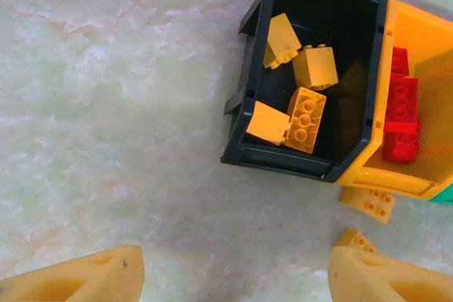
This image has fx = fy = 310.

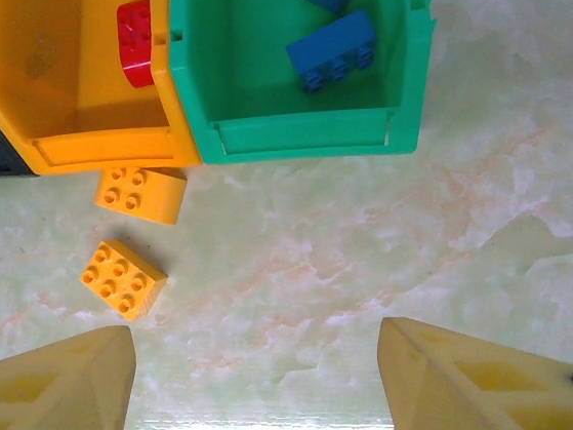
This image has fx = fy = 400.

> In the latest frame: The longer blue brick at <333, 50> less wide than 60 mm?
Yes
